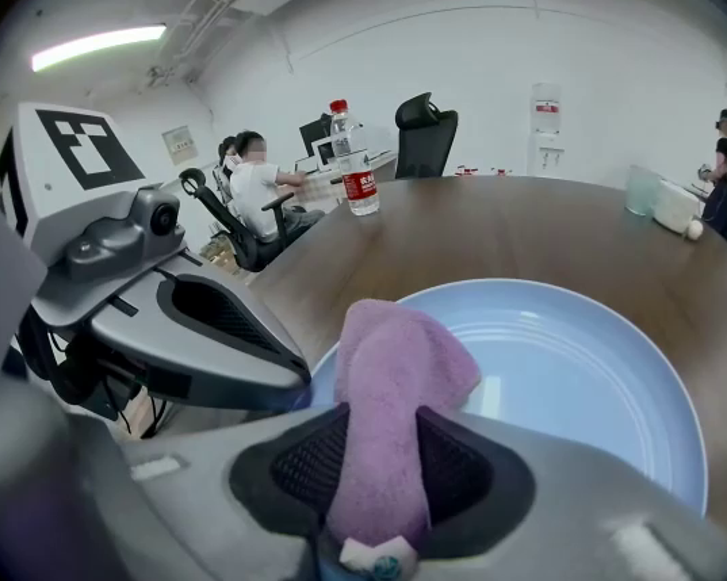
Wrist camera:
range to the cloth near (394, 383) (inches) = 3.8
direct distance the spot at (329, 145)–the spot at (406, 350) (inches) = 75.0
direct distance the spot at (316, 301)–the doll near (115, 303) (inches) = Not in the image.
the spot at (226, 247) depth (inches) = 125.6
